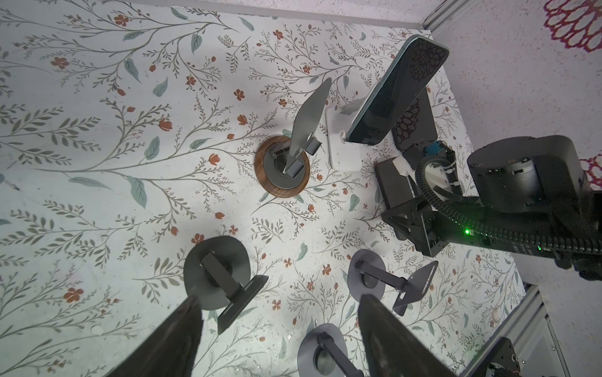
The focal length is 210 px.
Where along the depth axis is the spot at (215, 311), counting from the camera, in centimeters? About 26.6 centimeters.
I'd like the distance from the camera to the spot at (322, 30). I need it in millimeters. About 429 millimeters.
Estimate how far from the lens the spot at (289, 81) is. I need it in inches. Its depth is about 14.7 inches.
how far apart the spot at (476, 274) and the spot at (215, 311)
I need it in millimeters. About 568 millimeters apart.
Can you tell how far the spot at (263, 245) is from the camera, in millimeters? About 304 millimeters.
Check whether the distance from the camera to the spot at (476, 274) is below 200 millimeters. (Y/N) N
